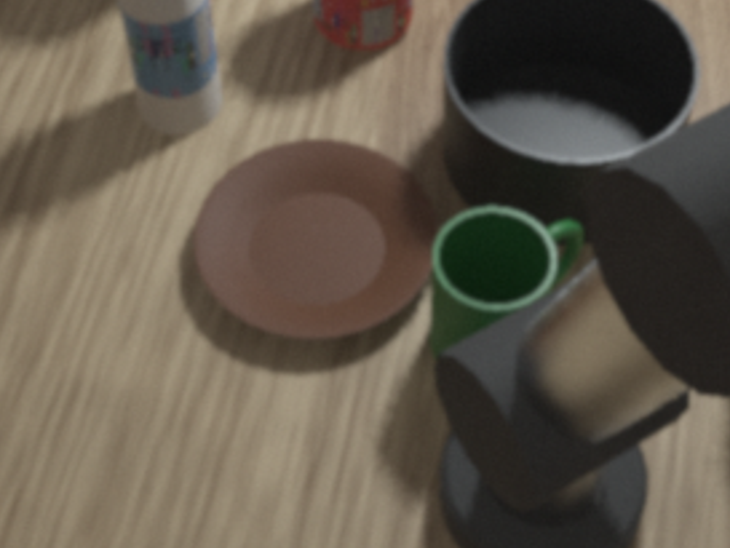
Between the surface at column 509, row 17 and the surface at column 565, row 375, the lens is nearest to the surface at column 565, row 375.
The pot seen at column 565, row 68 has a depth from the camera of 113.7 centimeters.
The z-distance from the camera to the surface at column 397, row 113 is 111.9 centimeters.
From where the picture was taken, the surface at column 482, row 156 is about 100.9 centimeters away.
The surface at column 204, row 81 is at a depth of 107.8 centimeters.
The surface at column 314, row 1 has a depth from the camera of 114.0 centimeters.
